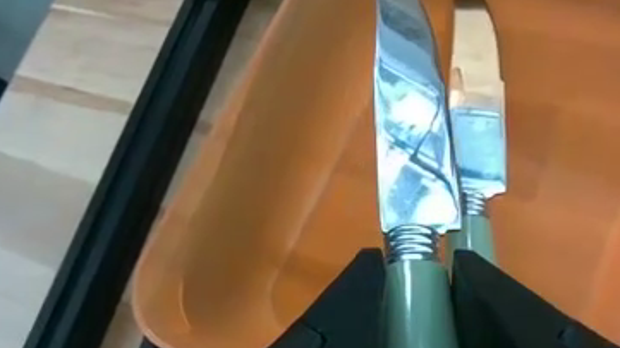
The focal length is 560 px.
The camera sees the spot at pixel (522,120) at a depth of 20.4 centimetres.
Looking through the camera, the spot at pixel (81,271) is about 23.8 centimetres away.
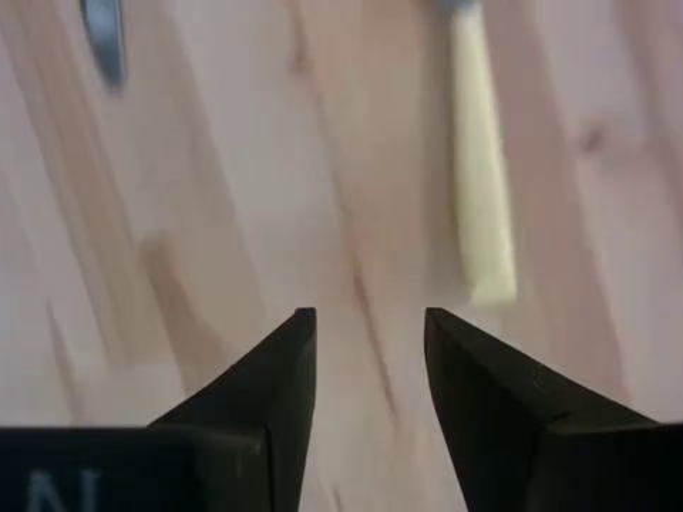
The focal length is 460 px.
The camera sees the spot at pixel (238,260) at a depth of 19.0 centimetres.
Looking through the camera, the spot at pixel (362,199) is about 18.5 centimetres away.
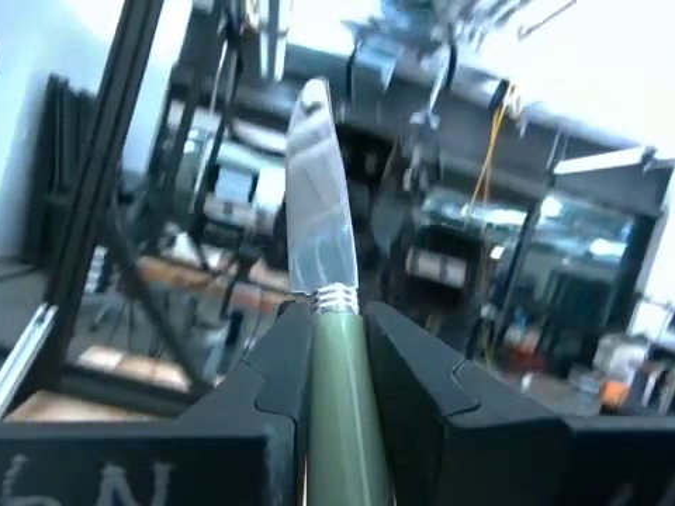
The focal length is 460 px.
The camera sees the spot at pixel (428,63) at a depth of 383.7 centimetres.
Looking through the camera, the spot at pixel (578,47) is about 345.3 centimetres away.
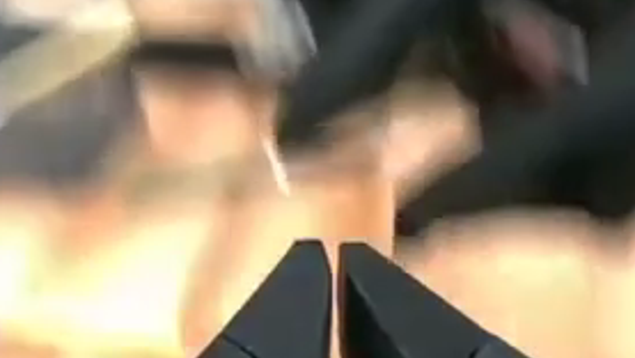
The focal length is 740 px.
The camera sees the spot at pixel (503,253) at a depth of 45.1 centimetres.
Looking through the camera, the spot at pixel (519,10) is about 19.3 centimetres away.
